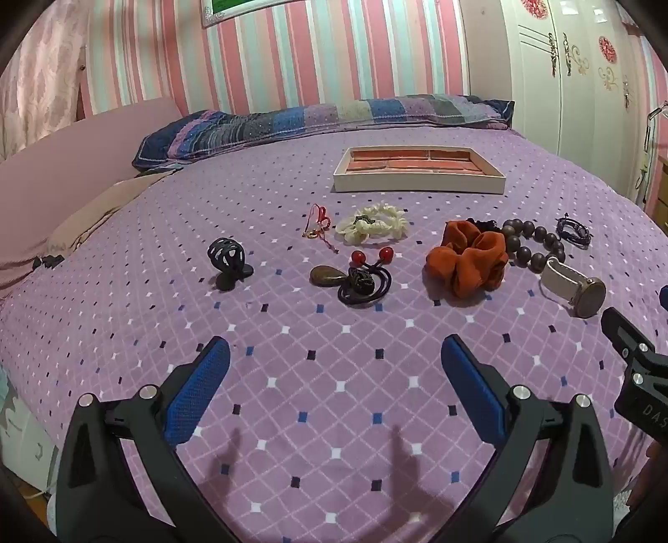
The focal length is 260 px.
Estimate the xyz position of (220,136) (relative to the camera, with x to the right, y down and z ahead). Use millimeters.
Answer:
(-612, -702, 1170)

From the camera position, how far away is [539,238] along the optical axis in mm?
264

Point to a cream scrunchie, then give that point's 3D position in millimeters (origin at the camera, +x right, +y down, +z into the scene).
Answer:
(372, 225), at (45, -48, 295)

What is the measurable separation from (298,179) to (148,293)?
40.2cm

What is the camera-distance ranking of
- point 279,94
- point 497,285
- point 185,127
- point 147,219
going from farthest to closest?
point 279,94
point 185,127
point 147,219
point 497,285

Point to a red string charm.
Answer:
(320, 223)

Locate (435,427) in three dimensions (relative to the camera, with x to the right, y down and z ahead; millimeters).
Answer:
(68, 109, 139)

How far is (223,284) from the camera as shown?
27.4cm

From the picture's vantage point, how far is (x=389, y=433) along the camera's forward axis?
0.471ft

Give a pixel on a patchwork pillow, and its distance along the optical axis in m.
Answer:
[326, 120], 1.102 m

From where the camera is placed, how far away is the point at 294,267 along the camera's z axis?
287mm

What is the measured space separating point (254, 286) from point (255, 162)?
68.3cm

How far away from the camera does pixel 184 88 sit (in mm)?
1452

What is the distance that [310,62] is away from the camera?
1.39 metres

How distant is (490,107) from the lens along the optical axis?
1.06 meters

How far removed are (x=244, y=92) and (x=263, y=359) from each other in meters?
2.01

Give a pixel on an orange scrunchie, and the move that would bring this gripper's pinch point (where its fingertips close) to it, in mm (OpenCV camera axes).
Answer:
[468,262], offset (114, -38, 67)

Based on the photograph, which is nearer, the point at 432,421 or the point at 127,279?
the point at 432,421

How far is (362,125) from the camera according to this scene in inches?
43.06

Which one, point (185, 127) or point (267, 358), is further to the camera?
point (185, 127)

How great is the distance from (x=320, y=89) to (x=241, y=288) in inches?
70.51
